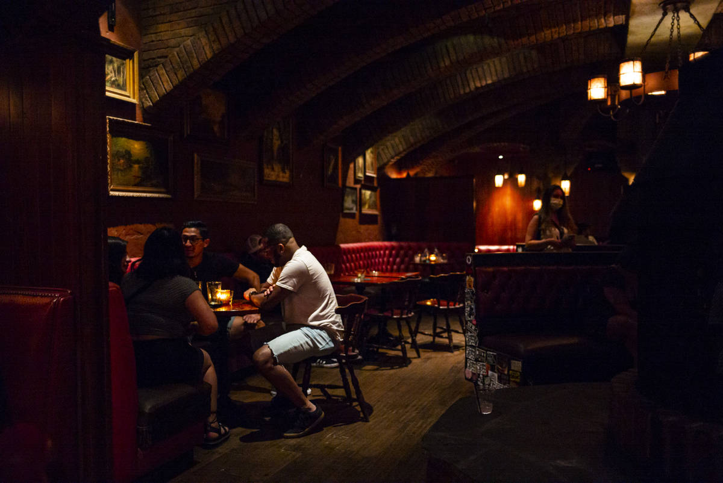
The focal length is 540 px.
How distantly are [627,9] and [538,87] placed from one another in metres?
3.41

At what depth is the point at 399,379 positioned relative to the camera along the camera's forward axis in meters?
4.86

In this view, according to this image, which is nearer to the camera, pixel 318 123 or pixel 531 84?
pixel 318 123

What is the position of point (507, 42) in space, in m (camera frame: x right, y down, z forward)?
(1.68, -2.30, 6.25)

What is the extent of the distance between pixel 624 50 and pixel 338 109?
382cm

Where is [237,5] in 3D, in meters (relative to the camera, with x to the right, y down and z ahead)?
(-1.07, -2.04, 4.66)

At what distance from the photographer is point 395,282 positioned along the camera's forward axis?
213 inches

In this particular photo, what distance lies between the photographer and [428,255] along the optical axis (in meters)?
8.68

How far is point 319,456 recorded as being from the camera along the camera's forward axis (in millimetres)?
3172

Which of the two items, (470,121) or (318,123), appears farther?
(470,121)

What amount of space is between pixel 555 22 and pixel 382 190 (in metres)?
5.40

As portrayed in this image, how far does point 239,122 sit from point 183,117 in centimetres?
88

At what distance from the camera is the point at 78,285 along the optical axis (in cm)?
218

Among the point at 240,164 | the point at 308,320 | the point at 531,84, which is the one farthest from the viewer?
the point at 531,84

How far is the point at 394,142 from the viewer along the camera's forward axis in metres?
10.2

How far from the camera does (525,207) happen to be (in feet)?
45.8

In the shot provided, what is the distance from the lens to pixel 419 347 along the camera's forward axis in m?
6.13

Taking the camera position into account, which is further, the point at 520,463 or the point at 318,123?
the point at 318,123

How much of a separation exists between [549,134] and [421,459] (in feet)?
33.8

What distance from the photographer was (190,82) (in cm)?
502

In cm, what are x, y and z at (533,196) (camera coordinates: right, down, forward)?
(440, -116, 1384)

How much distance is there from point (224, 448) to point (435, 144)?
29.3 ft

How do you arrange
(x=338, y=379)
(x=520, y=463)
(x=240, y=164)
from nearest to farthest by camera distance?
(x=520, y=463)
(x=338, y=379)
(x=240, y=164)
